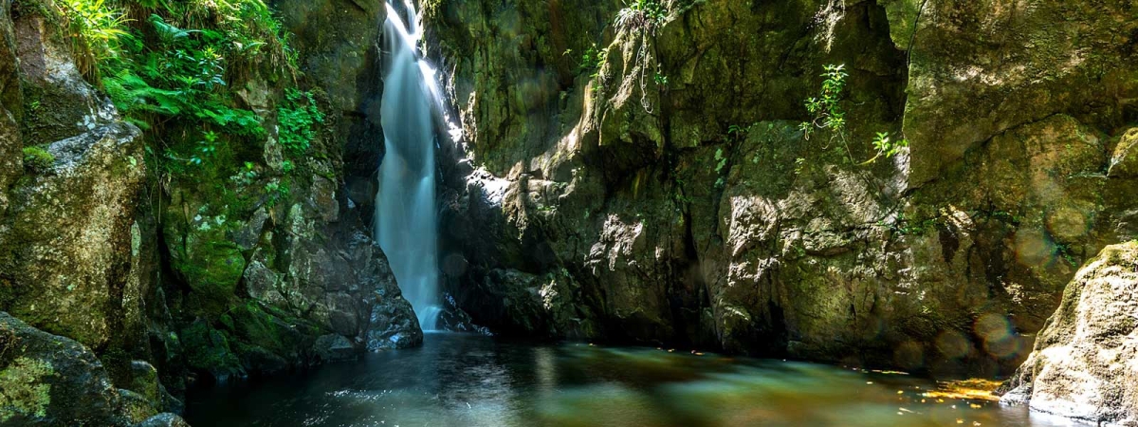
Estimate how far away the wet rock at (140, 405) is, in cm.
369.5
